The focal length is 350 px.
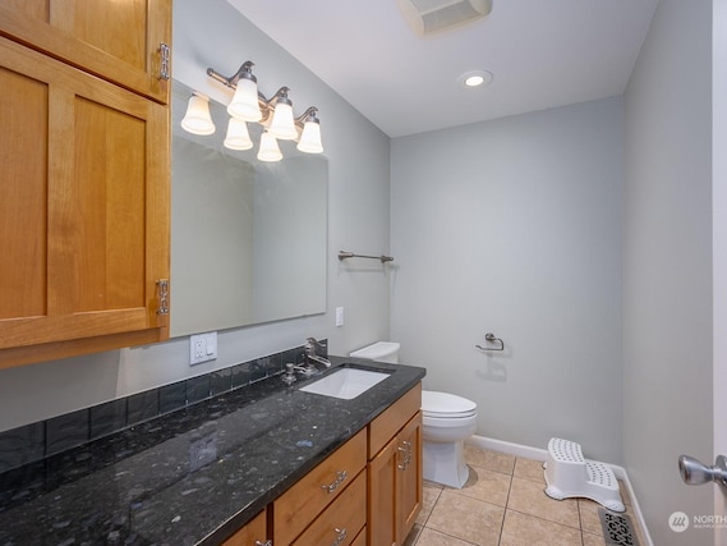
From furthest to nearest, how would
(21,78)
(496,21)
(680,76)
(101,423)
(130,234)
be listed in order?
(496,21) > (680,76) > (101,423) > (130,234) > (21,78)

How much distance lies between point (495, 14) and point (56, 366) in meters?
2.14

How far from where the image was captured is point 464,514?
6.36 feet

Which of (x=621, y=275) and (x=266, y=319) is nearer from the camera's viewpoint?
(x=266, y=319)

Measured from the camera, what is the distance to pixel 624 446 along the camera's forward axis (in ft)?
7.33

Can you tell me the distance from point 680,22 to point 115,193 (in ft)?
6.43

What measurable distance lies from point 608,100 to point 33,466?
10.8 ft

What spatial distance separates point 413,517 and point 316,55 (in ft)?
8.00

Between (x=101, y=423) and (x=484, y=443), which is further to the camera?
(x=484, y=443)

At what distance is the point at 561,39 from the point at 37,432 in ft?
8.53

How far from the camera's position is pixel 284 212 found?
1.87 metres

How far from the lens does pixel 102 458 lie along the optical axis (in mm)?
948

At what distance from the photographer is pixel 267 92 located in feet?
5.69

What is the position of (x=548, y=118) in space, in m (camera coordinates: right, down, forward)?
(1.31, -1.09, 2.47)

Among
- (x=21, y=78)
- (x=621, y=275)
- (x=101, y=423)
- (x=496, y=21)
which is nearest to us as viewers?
(x=21, y=78)

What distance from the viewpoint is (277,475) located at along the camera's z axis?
864mm

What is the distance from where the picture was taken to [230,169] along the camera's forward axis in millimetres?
1539

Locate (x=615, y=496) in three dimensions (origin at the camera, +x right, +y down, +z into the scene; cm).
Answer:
(144, 128, 201)

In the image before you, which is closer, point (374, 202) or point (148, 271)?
point (148, 271)

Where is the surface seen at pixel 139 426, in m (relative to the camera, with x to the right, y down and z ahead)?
(-0.74, 0.51, 1.14)

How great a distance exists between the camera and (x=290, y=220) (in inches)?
75.5

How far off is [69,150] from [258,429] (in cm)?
91

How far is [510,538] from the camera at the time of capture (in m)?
1.76
